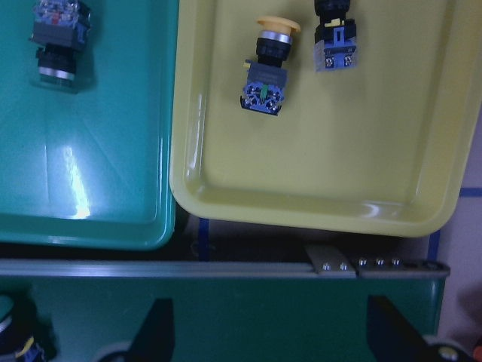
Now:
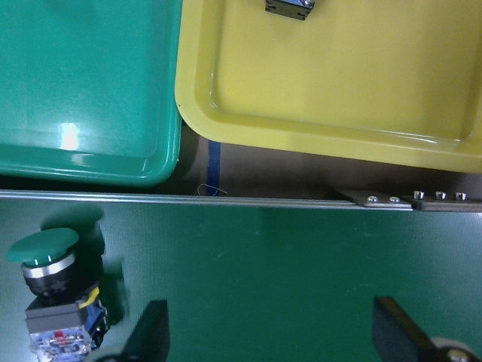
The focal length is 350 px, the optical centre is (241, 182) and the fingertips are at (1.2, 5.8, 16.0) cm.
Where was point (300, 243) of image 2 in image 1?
[270, 305]
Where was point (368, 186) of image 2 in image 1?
[329, 239]
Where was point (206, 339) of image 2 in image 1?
out of view
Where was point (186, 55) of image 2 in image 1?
[177, 149]
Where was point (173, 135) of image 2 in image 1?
[169, 209]
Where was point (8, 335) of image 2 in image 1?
out of view
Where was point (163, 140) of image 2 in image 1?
[161, 212]
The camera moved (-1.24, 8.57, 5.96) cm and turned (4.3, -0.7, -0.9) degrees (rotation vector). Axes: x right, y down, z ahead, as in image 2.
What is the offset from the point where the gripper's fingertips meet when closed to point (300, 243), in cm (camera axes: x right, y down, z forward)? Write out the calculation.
Match in image 1: (270, 305)
Lens distortion: small
Corrected for the turn = (270, 305) rotated by (-4.3, 0.7, 0.9) degrees = (273, 336)
Shift in y = 336 - 243 = 93 px
Pixels from centre = 336 - 182 = 154 px
Depth = (focal length * move down - pixels from centre * move ahead) / shift = (350 * 8.57 - 154 * 5.96) / 93 = (2999.5 - 917.84) / 93 = 2081.66 / 93 = 22.4 cm
Right of the camera = (x - centre x) * depth / focal length = (300 - 241) * 22.4 / 350 = 3.8 cm
Down from the camera = (y - centre y) * depth / focal length = (243 - 182) * 22.4 / 350 = 3.9 cm
Offset = (right, down, depth) - fingertips = (3.8, 3.9, 22.4) - (1.2, 5.8, 16.0) = (2.6, -1.9, 6.4) cm
Between the fingers? no
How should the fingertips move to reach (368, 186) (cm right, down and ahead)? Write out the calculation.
Match in image 1: (329, 239)
Lens distortion: small
Corrected for the turn = (329, 239) rotated by (-4.3, 0.7, 0.9) degrees = (334, 268)
Shift in y = 268 - 186 = 82 px
Pixels from centre = 268 - 182 = 86 px
Depth = (focal length * move down - pixels from centre * move ahead) / shift = (350 * 8.57 - 86 * 5.96) / 82 = (2999.5 - 512.56) / 82 = 2486.94 / 82 = 30.3 cm
Right of the camera = (x - centre x) * depth / focal length = (368 - 241) * 30.3 / 350 = 11.0 cm
Down from the camera = (y - centre y) * depth / focal length = (186 - 182) * 30.3 / 350 = 0.3 cm
Offset = (right, down, depth) - fingertips = (11.0, 0.3, 30.3) - (1.2, 5.8, 16.0) = (9.8, -5.5, 14.3) cm
Between the fingers? no
